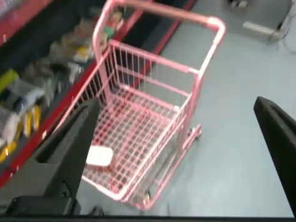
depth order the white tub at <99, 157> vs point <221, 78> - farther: Point <221, 78>.
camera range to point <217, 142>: 132 centimeters.
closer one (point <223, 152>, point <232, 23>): Point <223, 152>.
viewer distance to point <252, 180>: 119 centimeters.
